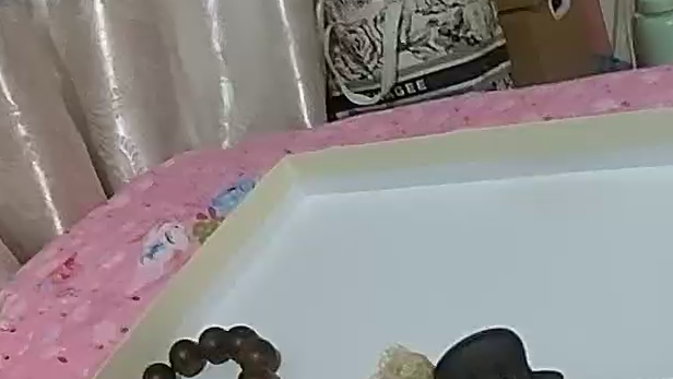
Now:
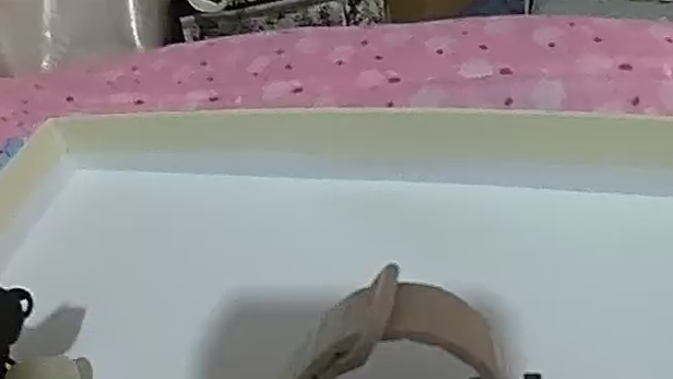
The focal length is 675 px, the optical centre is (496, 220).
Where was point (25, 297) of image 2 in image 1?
moved
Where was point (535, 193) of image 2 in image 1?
[652, 169]
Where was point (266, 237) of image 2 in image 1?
[471, 214]
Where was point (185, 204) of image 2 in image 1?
[404, 205]
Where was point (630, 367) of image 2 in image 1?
out of view
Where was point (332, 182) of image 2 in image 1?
[513, 180]
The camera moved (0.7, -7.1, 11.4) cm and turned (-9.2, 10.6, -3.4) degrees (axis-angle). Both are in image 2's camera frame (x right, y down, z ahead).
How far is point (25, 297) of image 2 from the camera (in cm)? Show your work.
Same point in image 1: it moved, so can't triangulate
Depth by eye ≈ 17.5 cm
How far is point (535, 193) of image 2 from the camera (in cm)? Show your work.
Same point in image 1: (652, 169)
Lens distortion: small
Corrected for the turn = (652, 169) rotated by (9.2, -10.6, 3.4) degrees = (532, 66)
Parallax in y = 66 - 193 = -127 px
Pixels from centre = 66 - 220 = -154 px
Depth = (focal length * move down - pixels from centre * move ahead) / parallax = (675 * (-7.1) - (-154) * 11.4) / (-127) = (-4792.5 - (-1755.6)) / (-127) = -3036.9 / (-127) = 23.9 cm
